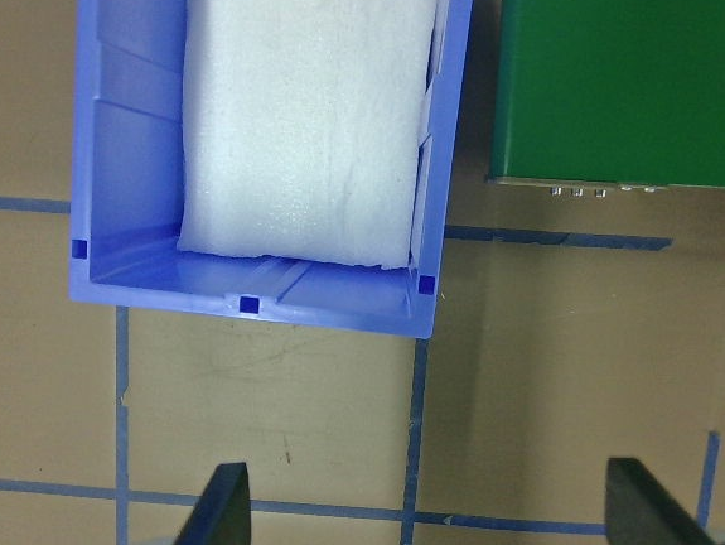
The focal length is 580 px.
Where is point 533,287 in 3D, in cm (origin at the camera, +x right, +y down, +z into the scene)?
(13.3, 1.1, 45.0)

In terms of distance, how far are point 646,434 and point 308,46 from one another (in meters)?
0.394

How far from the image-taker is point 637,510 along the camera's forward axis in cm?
12.6

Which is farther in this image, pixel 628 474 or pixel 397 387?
pixel 397 387

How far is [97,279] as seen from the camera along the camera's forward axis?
1.075ft

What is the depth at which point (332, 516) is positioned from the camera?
489 mm

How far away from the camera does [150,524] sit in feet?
1.634

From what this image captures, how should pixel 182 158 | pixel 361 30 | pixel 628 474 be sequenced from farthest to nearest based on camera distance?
pixel 182 158 → pixel 361 30 → pixel 628 474

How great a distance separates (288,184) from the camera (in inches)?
16.25

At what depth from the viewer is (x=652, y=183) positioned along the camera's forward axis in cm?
36.2

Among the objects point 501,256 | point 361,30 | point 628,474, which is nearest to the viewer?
point 628,474

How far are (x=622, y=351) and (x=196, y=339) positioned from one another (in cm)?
33.7

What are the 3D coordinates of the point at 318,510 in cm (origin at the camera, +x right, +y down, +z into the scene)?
(-3.6, 19.7, 48.9)

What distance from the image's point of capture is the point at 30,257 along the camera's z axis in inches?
18.37

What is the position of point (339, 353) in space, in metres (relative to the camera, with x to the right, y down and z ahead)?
(-0.018, 0.065, 0.466)

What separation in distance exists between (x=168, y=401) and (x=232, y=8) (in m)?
0.304

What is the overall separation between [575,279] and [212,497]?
37.8 cm

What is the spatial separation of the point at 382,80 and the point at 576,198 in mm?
171

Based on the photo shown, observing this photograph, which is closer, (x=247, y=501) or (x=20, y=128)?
(x=247, y=501)

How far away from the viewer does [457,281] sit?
0.452m

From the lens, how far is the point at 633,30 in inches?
13.80
